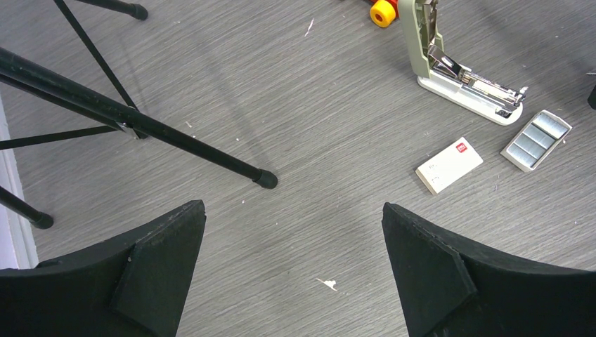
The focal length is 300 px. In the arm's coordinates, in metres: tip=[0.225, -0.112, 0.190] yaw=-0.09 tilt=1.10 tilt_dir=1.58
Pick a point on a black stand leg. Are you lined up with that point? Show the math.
Black stand leg: at (42, 221)
Going straight down, the gripper lands at: (323, 222)
Offset right in the picture: about -0.339 m
Offset up in the picture: about 0.003 m
Picture right, in the arm's axes = (cos(yaw), sin(yaw)) = (cos(-0.09), sin(-0.09)) = (0.996, -0.090)
Picture up, in the arm's axes = (-sin(yaw), cos(yaw)) = (0.090, 0.996)
Move = offset right * picture right + offset up * picture up = -0.339 * (0.996, -0.090) + 0.003 * (0.090, 0.996) = (-0.337, 0.033) m
Goal = tip + move = (0.225, -0.112) + (-0.337, 0.033) = (-0.112, -0.079) m
Distance to move = sqrt((-0.337)^2 + 0.033^2) = 0.339 m
Lined up (within 0.02 m)? 0.339 >= 0.02, so no
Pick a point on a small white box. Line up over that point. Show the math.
Small white box: at (456, 161)
Going straight down, the gripper lands at: (323, 222)
Offset right in the picture: about 0.131 m
Offset up in the picture: about 0.057 m
Picture right, in the arm's axes = (cos(yaw), sin(yaw)) = (cos(-0.09), sin(-0.09)) = (0.996, -0.090)
Picture up, in the arm's axes = (-sin(yaw), cos(yaw)) = (0.090, 0.996)
Move = offset right * picture right + offset up * picture up = 0.131 * (0.996, -0.090) + 0.057 * (0.090, 0.996) = (0.136, 0.045) m
Goal = tip + move = (0.225, -0.112) + (0.136, 0.045) = (0.361, -0.067) m
Distance to move = sqrt(0.136^2 + 0.045^2) = 0.143 m
Already lined up (within 0.02 m)? 0.143 >= 0.02, so no
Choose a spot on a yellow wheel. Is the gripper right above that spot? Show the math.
Yellow wheel: at (379, 15)
Going straight down, the gripper lands at: (323, 222)
Offset right in the picture: about 0.068 m
Offset up in the picture: about 0.224 m
Picture right, in the arm's axes = (cos(yaw), sin(yaw)) = (cos(-0.09), sin(-0.09)) = (0.996, -0.090)
Picture up, in the arm's axes = (-sin(yaw), cos(yaw)) = (0.090, 0.996)
Move = offset right * picture right + offset up * picture up = 0.068 * (0.996, -0.090) + 0.224 * (0.090, 0.996) = (0.088, 0.217) m
Goal = tip + move = (0.225, -0.112) + (0.088, 0.217) = (0.313, 0.105) m
Distance to move = sqrt(0.088^2 + 0.217^2) = 0.234 m
Lined up (within 0.02 m)? 0.234 >= 0.02, so no
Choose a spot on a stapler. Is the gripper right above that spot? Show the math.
Stapler: at (445, 76)
Going straight down, the gripper lands at: (323, 222)
Offset right in the picture: about 0.126 m
Offset up in the picture: about 0.139 m
Picture right, in the arm's axes = (cos(yaw), sin(yaw)) = (cos(-0.09), sin(-0.09)) = (0.996, -0.090)
Picture up, in the arm's axes = (-sin(yaw), cos(yaw)) = (0.090, 0.996)
Move = offset right * picture right + offset up * picture up = 0.126 * (0.996, -0.090) + 0.139 * (0.090, 0.996) = (0.138, 0.127) m
Goal = tip + move = (0.225, -0.112) + (0.138, 0.127) = (0.363, 0.015) m
Distance to move = sqrt(0.138^2 + 0.127^2) = 0.188 m
Lined up (within 0.02 m)? 0.188 >= 0.02, so no
